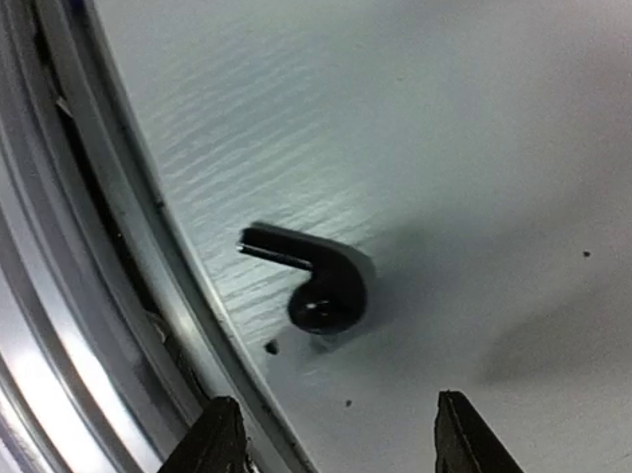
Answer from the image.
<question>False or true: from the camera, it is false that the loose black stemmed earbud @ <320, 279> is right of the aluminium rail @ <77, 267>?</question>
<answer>false</answer>
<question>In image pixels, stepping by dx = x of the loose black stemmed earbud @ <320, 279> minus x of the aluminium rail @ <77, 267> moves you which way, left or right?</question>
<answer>right</answer>
